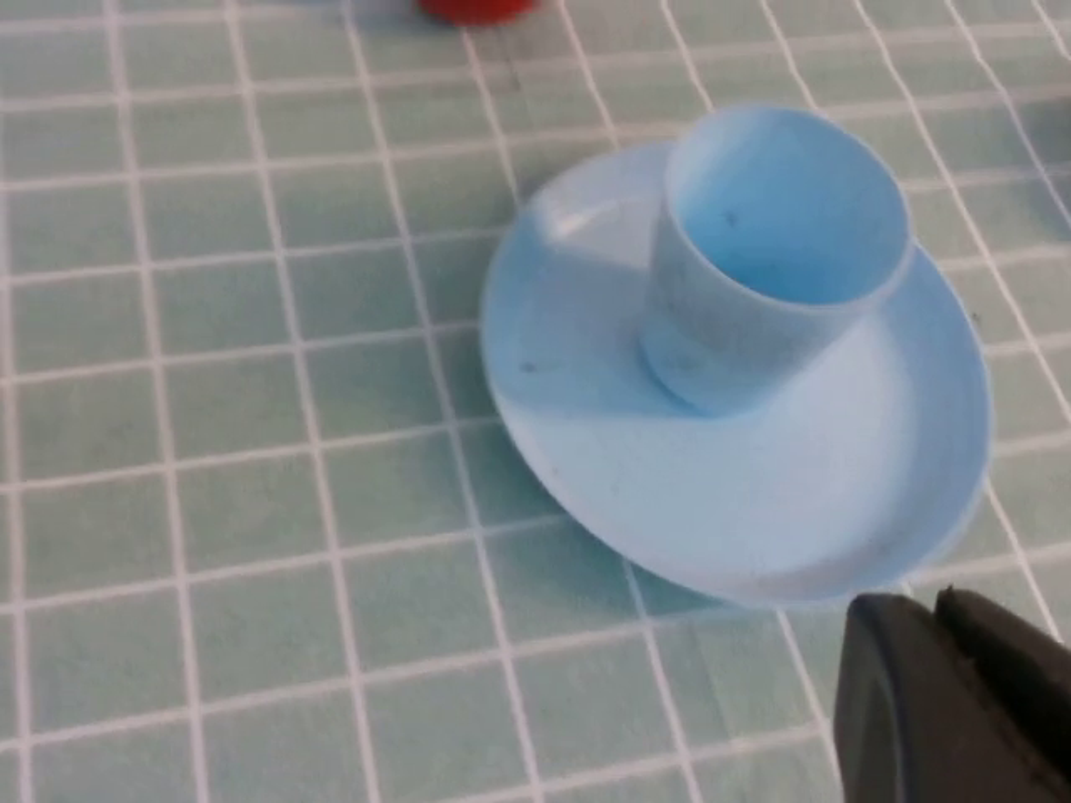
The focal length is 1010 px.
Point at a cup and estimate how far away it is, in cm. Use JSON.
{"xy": [768, 251], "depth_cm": 36.3}
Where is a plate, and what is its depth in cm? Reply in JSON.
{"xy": [835, 487], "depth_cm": 35.9}
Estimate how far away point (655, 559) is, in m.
0.33
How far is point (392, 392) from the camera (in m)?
0.35
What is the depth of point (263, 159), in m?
0.39
